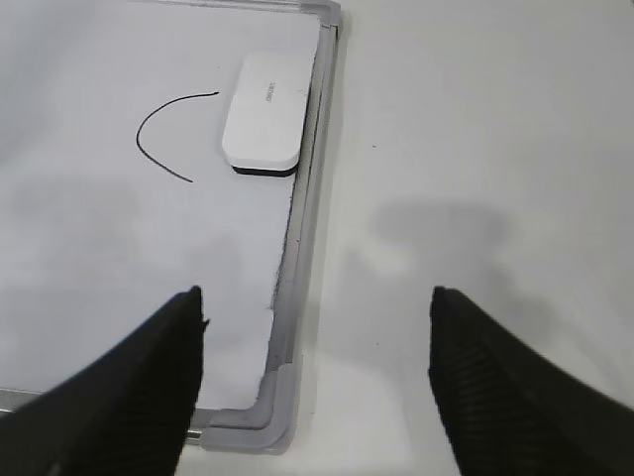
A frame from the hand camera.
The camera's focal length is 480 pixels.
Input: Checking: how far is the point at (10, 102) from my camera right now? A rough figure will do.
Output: I'd estimate 46 cm.
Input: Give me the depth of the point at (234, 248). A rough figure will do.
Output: It's 37 cm away.
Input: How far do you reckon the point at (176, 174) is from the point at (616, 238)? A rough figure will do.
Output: My estimate is 35 cm.
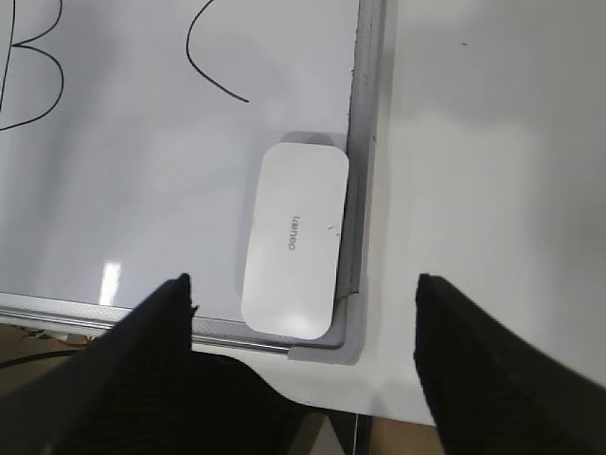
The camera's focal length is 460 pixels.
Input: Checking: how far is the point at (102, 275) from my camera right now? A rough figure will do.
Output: I'd estimate 37 cm.
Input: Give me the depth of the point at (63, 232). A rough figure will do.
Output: It's 38 cm away.
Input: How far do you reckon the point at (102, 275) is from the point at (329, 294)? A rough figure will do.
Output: My estimate is 19 cm.
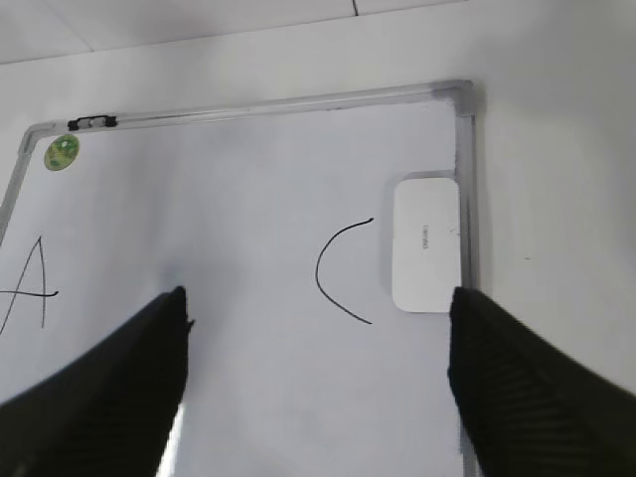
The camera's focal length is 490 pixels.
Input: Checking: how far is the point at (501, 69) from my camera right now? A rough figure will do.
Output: I'd estimate 54 cm.
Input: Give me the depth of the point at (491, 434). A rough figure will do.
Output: It's 10 cm away.
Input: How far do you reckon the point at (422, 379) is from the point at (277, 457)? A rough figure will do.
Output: My estimate is 15 cm.
